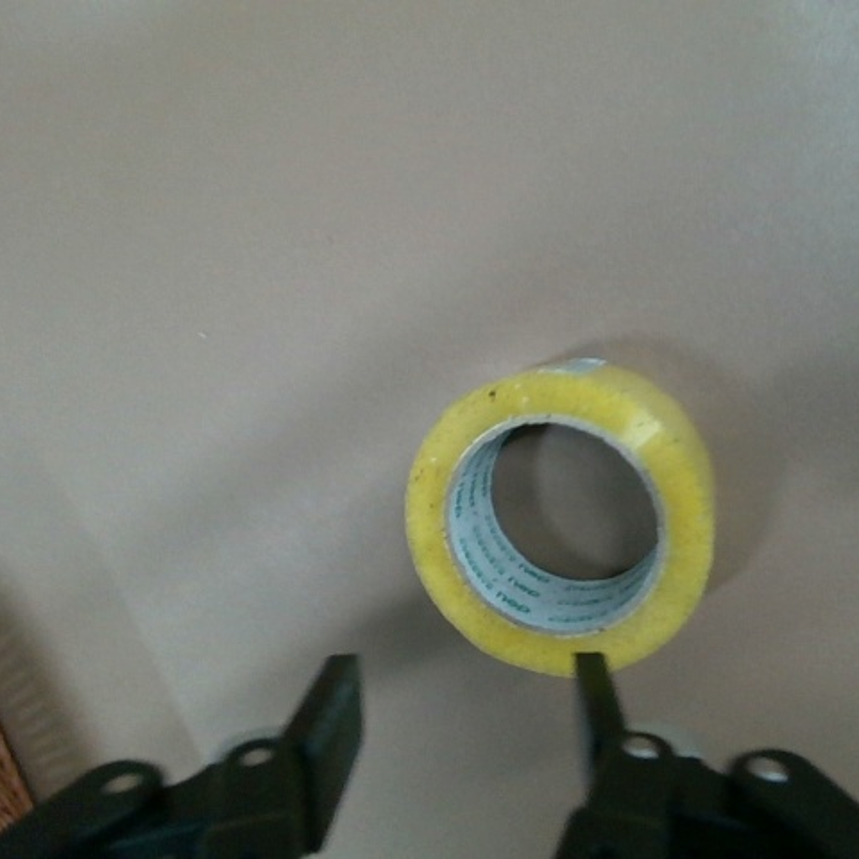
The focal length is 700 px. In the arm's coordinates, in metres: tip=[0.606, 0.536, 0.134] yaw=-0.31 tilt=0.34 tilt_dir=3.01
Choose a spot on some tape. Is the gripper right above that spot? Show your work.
Tape: at (530, 616)
Where the gripper would land: (581, 531)
Error right in the image ≈ -0.009 m
Error up in the image ≈ -0.019 m
Image right, in the arm's axes = (cos(yaw), sin(yaw)) = (cos(-0.31), sin(-0.31)) = (0.952, -0.305)
Image up, in the arm's axes = (-sin(yaw), cos(yaw)) = (0.305, 0.952)
Move = error right × image right + error up × image up = -0.009 × (0.952, -0.305) + (-0.019) × (0.305, 0.952) = (-0.014, -0.015) m
New position = tip + move = (0.606, 0.536) + (-0.014, -0.015) = (0.592, 0.521) m
Length of the move = √((-0.014)² + (-0.015)²) = 0.021 m
Lined up (within 0.02 m)? 0.021 ≥ 0.02, so no
